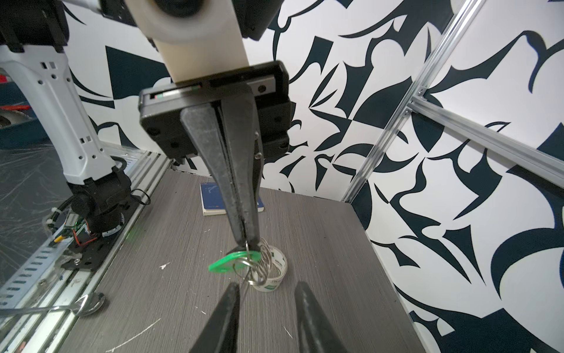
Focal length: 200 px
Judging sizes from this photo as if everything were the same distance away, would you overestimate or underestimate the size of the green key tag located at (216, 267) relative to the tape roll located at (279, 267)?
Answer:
overestimate
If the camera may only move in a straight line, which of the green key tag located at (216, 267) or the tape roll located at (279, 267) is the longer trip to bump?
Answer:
the tape roll
